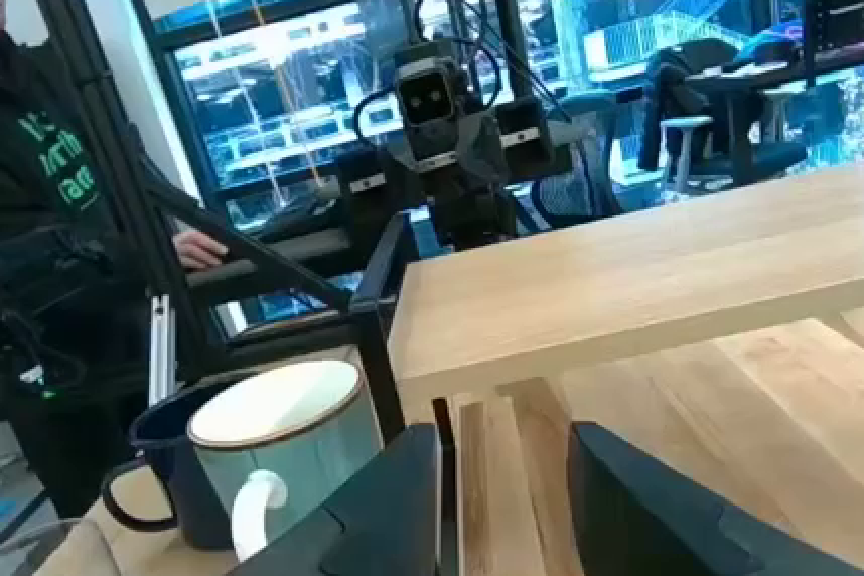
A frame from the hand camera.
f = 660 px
> Using clock directions with 12 straight ahead, is the black mug @ (164, 458) nearer 9 o'clock or 3 o'clock for someone behind the camera facing the same way?
9 o'clock.
> Would cropping away the right half of this picture keep the teal mug @ (284, 438) in view?
Yes.
> In the camera's view, which way, left or right, should the black mug @ (164, 458) be pushed to move it away from the gripper?
Left.
